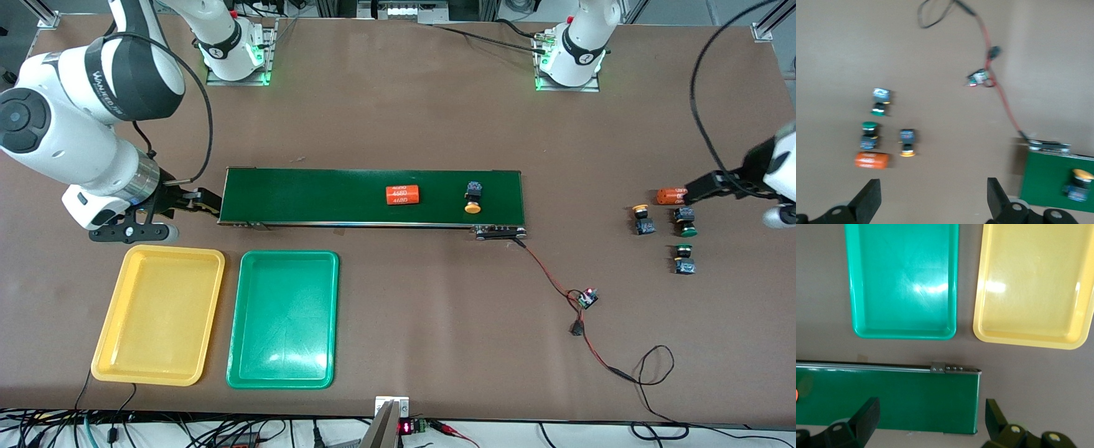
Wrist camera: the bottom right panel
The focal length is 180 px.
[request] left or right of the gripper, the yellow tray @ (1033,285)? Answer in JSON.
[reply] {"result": "right"}
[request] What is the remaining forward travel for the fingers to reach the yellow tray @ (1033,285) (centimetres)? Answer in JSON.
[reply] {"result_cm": 27.4}
